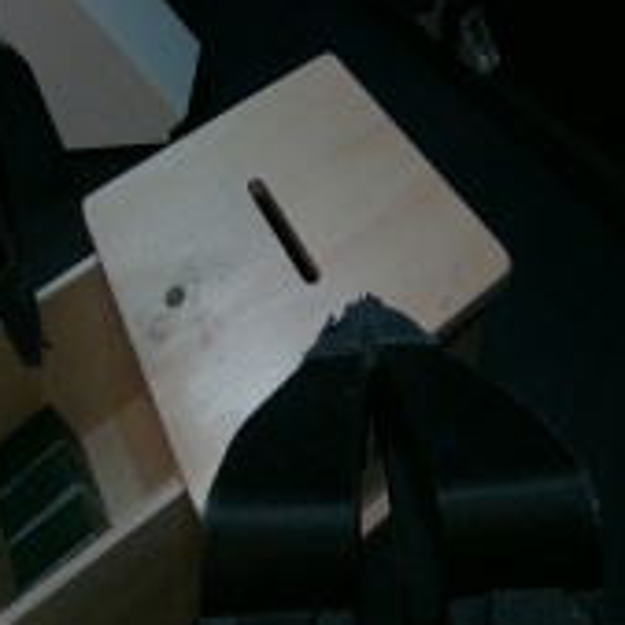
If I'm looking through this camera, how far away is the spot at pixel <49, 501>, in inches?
11.4 in.
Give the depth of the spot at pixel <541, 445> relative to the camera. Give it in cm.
8.4 cm.
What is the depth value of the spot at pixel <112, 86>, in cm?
42.5 cm.
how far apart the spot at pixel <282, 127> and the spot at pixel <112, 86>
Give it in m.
0.196 m.
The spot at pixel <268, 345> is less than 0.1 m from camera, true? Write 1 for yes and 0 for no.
0
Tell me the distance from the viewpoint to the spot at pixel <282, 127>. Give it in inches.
11.4 in.
